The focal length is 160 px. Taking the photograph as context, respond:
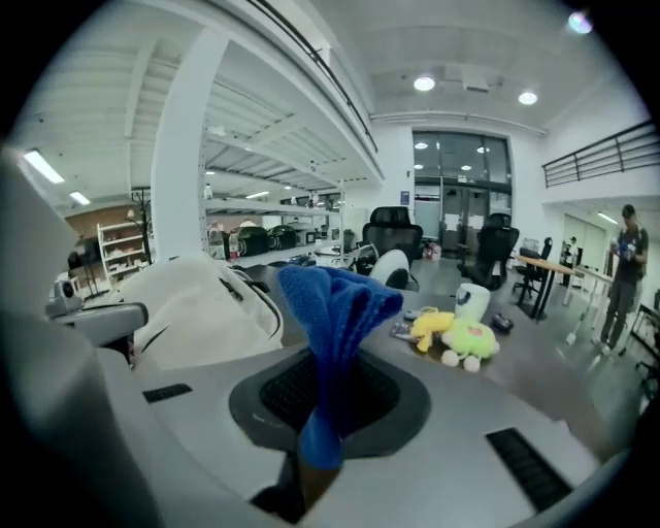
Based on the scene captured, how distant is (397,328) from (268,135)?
9.546 ft

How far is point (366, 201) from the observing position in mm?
5213

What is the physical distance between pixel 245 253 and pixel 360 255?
92.3cm

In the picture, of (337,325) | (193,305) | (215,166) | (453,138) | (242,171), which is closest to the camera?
(337,325)

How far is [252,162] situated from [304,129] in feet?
5.49

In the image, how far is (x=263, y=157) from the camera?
3.378ft

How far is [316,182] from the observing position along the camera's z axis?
6.275 feet

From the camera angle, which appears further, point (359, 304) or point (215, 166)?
point (215, 166)

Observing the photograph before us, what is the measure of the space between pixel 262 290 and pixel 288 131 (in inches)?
98.61

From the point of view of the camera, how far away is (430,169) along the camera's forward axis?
13.734 ft

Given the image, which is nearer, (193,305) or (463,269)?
(193,305)

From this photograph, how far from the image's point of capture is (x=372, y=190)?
5012mm

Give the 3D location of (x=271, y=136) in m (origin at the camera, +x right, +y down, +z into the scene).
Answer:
(-0.960, -1.951, 1.877)

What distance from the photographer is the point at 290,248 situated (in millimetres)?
1618

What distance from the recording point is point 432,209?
4.47 metres

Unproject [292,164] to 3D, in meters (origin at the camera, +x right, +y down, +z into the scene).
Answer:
(-0.392, -0.926, 1.267)

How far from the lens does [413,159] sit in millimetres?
4136
